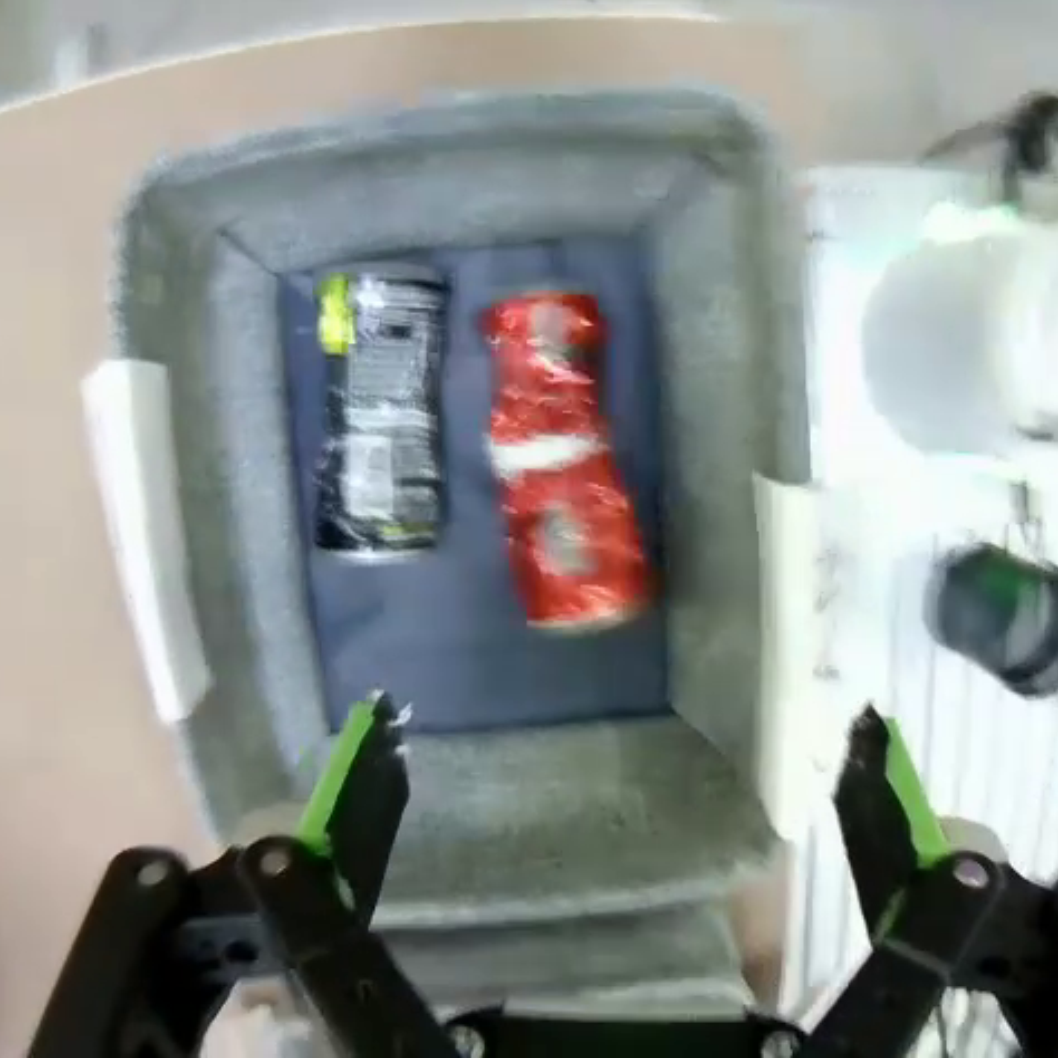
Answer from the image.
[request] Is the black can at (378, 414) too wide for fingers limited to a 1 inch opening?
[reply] yes
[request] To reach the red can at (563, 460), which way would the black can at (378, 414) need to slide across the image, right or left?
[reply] right
